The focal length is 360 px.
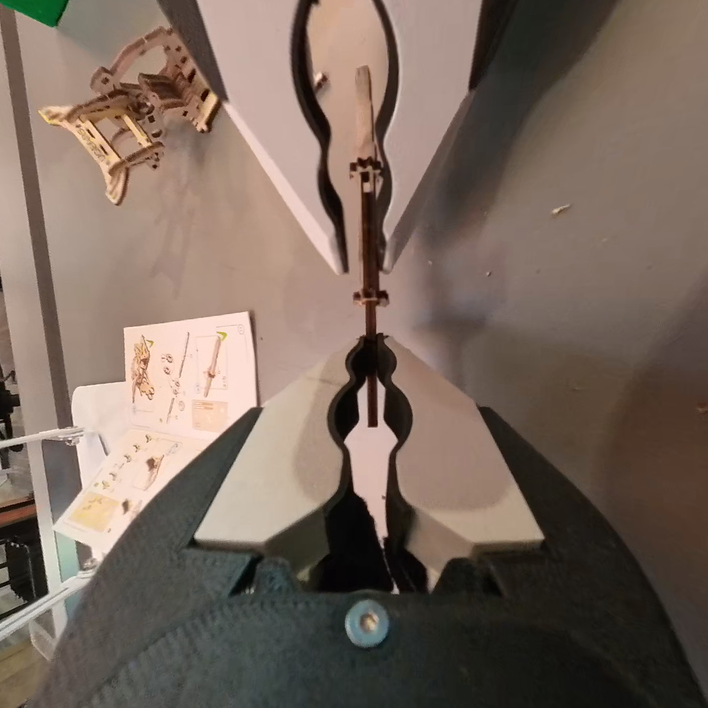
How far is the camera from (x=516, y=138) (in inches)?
5.41

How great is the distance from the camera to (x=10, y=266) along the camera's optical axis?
49.8 cm

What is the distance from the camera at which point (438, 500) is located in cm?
6.8

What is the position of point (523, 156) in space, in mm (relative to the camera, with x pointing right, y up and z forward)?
(65, 73, 136)

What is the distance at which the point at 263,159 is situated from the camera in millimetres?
111

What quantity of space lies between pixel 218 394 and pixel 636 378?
0.233 metres

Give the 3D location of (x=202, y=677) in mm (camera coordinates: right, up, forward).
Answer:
(-19, -40, 42)

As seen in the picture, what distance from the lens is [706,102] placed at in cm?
10.6

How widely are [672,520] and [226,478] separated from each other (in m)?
0.142

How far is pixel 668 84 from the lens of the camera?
4.39 inches

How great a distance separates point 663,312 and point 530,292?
4.1 cm

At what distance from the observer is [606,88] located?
12.1 cm

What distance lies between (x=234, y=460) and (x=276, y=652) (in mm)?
41

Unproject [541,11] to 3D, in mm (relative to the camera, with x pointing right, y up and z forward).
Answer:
(68, 121, 132)

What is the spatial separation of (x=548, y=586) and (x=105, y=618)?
6.8 centimetres

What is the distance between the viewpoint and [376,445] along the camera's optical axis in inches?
7.06

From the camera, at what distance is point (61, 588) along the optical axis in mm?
324

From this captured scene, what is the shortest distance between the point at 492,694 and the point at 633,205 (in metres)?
0.141
